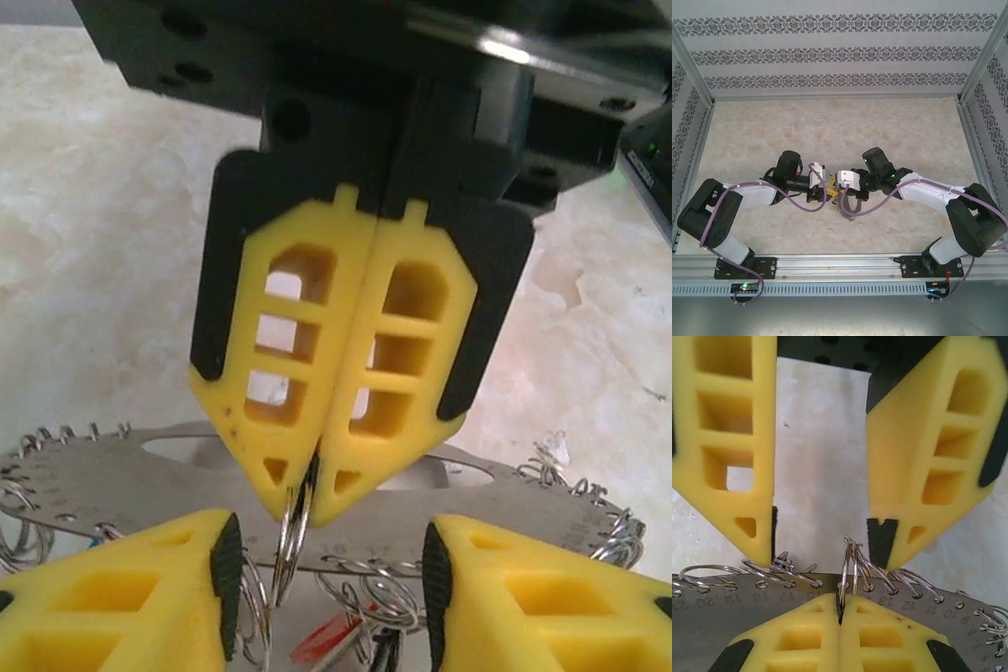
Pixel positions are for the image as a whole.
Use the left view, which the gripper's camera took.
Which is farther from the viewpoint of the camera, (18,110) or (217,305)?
(18,110)

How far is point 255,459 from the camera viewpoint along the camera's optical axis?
0.100 metres

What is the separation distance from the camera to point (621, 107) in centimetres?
9.9

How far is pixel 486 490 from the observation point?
0.615ft

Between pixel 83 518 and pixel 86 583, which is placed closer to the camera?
pixel 86 583

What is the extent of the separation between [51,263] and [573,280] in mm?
277

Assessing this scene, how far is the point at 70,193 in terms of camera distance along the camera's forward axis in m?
0.334

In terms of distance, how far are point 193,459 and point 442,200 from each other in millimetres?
160

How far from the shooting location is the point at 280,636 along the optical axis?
0.559 feet

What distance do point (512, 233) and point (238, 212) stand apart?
0.146ft

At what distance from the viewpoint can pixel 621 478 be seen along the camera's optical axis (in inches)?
8.39

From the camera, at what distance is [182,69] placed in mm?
92

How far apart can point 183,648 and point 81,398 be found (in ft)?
0.611

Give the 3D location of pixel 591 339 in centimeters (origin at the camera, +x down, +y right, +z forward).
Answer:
(0.2, 12.2, 26.3)

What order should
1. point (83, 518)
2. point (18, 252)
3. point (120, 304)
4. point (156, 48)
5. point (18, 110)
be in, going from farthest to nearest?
point (18, 110)
point (18, 252)
point (120, 304)
point (83, 518)
point (156, 48)

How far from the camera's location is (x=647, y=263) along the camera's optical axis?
30.5cm

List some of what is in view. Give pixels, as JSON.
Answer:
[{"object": "keyring", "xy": [101, 481]}]

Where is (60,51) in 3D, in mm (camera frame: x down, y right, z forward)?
(-257, -248, 490)
